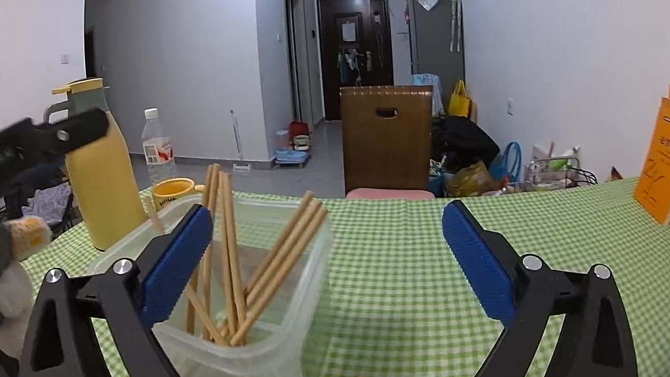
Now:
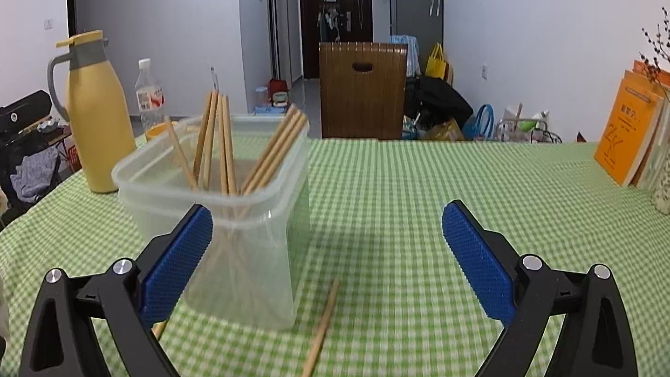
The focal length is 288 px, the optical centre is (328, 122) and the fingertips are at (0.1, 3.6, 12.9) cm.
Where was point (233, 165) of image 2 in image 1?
[237, 261]
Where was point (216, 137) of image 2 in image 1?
[217, 223]
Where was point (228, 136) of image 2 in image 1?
[231, 225]
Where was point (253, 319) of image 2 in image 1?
out of view
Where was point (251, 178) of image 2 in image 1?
[259, 277]
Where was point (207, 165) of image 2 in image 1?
[207, 258]
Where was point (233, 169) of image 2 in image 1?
[238, 266]
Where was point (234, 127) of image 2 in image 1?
[239, 212]
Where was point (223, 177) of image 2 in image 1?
[227, 273]
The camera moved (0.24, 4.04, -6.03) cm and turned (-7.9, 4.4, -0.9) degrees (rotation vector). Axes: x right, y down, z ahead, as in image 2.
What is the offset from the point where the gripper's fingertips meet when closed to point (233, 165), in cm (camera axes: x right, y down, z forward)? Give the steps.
In image 1: (237, 261)
Lens distortion: too large to triangulate
Estimated depth ≈ 28.1 cm
Right of the camera ≈ -9.7 cm
Down from the camera ≈ 4.4 cm
From the fingertips = (right, down, depth) - fingertips = (-9.7, 4.4, 28.1) - (0.1, 3.6, 12.9) = (-9.8, 0.8, 15.2) cm
Would the fingertips close on that exact spot? no
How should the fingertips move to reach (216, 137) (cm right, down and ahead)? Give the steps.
In image 1: (217, 223)
Lens distortion: too large to triangulate
Estimated depth ≈ 29.6 cm
Right of the camera ≈ -12.1 cm
Down from the camera ≈ 1.7 cm
From the fingertips = (right, down, depth) - fingertips = (-12.1, 1.7, 29.6) - (0.1, 3.6, 12.9) = (-12.2, -1.9, 16.7) cm
Would the fingertips close on that exact spot? no
